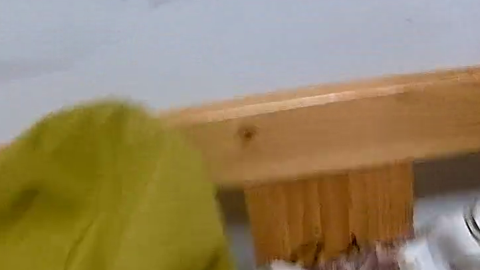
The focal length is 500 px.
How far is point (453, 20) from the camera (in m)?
0.344
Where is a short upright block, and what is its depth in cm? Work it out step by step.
Position in the image: (327, 217)
Edges: (250, 226), (412, 201)
Span in the image = √((412 - 250)² + (226 - 201)²) = 164 px
Real span ≈ 11.9 cm
Distance from the camera = focal length · real span / span in the image = 500 · 11.9 / 164 = 36.3 cm
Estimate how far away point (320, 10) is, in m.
0.356
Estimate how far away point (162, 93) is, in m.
0.398
